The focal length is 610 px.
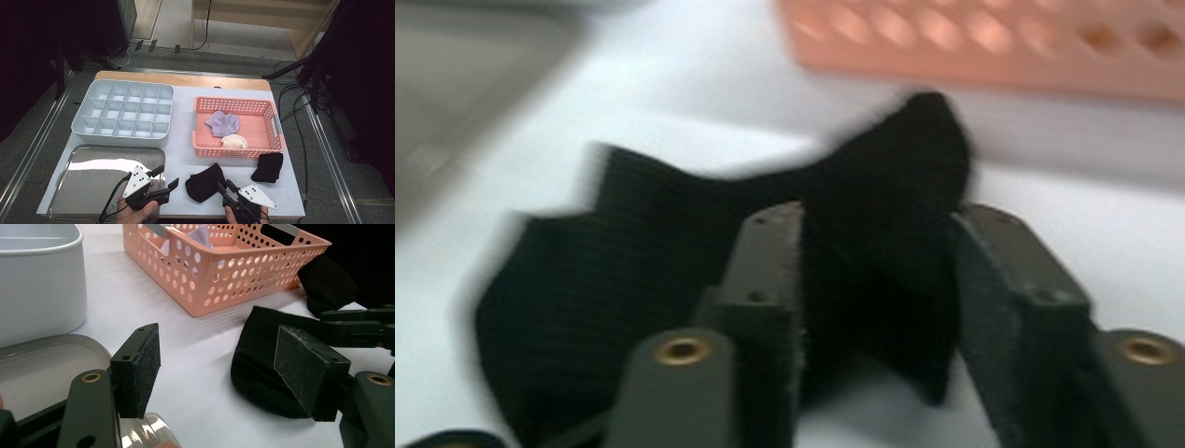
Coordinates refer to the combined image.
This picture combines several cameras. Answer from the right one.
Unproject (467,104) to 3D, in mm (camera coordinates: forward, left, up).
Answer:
(260, 133, 49)

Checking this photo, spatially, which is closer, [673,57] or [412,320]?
[412,320]

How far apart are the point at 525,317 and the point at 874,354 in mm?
77

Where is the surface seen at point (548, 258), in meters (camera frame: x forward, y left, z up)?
(0.150, 0.058, -0.008)

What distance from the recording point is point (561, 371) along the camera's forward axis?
0.392 feet

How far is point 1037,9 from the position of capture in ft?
0.527

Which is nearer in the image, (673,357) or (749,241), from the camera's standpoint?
(673,357)

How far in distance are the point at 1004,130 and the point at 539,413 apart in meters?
0.140

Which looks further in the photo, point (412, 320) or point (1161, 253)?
point (412, 320)

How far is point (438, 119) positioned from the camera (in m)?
0.260

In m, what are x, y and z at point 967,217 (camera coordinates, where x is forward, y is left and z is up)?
(0.096, -0.029, 0.001)

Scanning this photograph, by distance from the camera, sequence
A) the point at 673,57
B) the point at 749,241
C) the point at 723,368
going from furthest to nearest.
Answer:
the point at 673,57 > the point at 749,241 > the point at 723,368

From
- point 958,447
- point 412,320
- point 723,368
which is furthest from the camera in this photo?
point 412,320

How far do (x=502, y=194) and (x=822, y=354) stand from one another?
14.8 cm

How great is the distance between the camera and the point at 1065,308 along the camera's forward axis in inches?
2.78

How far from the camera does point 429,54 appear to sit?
306 millimetres

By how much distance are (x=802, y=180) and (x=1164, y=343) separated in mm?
109

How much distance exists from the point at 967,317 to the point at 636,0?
0.256 m

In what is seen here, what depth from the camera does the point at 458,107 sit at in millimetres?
261

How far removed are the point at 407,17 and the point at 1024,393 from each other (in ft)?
1.263

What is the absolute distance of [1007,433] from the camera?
7.8 centimetres

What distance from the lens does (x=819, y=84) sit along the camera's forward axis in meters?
0.214

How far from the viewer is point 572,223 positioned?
0.507ft
